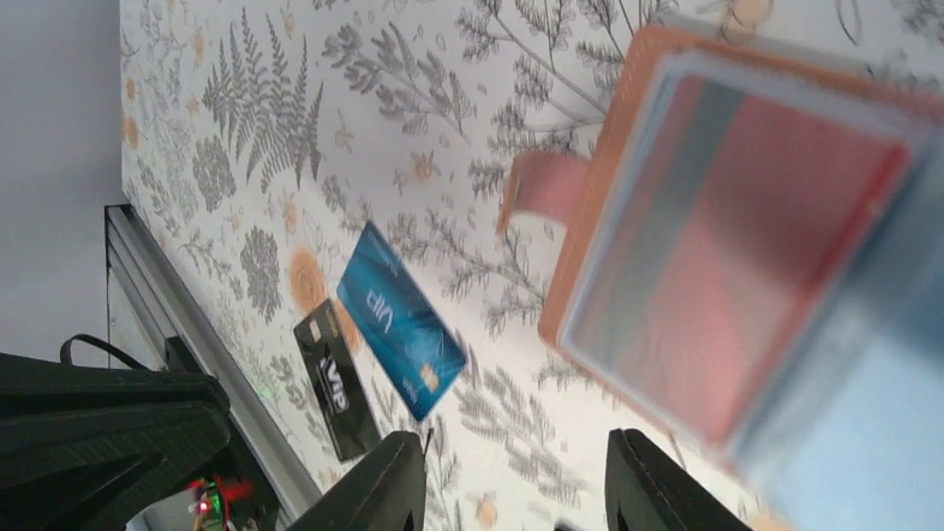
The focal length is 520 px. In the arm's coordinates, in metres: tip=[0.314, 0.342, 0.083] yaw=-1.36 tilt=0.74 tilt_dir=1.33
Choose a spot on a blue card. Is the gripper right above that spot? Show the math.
Blue card: at (408, 338)
Spot straight below the gripper: (675, 367)
Gap right in the image ≈ -0.130 m
Gap up in the image ≈ -0.015 m (measured parallel to the ground, though from here the point appears above the landing spot)
Image right, in the arm's axes = (cos(yaw), sin(yaw)) = (cos(-1.36), sin(-1.36)) = (0.209, -0.978)
Image up, in the arm's axes = (-sin(yaw), cos(yaw)) = (0.978, 0.209)
Move = gap right × image right + gap up × image up = -0.130 × (0.209, -0.978) + (-0.015) × (0.978, 0.209) = (-0.042, 0.124) m
Target = tip + move = (0.314, 0.342) + (-0.042, 0.124) = (0.272, 0.466) m
Length of the move = √((-0.042)² + 0.124²) = 0.131 m
Lined up (within 0.02 m)? 0.131 ≥ 0.02, so no
